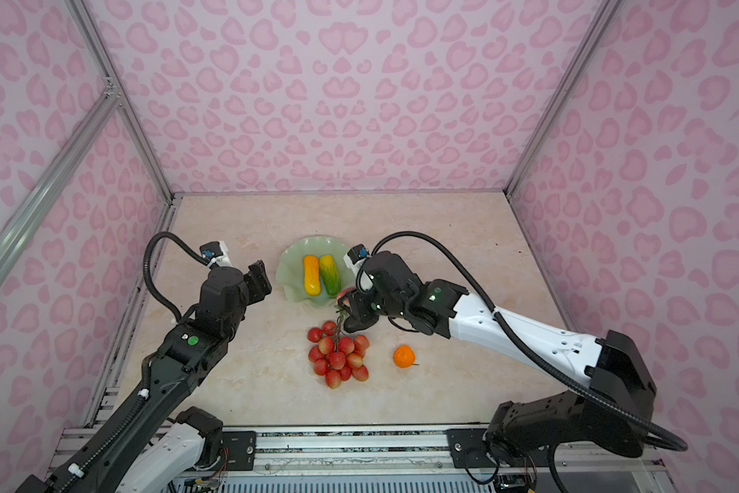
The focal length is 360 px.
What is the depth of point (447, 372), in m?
0.855
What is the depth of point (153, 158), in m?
1.137
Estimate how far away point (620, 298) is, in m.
0.838
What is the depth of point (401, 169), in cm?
120.4
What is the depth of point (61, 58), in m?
0.783
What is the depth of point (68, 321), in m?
0.810
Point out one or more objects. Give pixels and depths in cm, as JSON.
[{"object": "orange fake tangerine", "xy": [404, 357], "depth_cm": 83.8}, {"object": "left aluminium frame strut", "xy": [109, 98], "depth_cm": 90.9}, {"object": "aluminium base rail", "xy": [326, 459], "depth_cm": 73.9}]
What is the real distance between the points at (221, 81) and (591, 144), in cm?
98.0
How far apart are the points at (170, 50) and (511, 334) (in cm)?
96.0
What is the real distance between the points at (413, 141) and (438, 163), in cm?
13.7
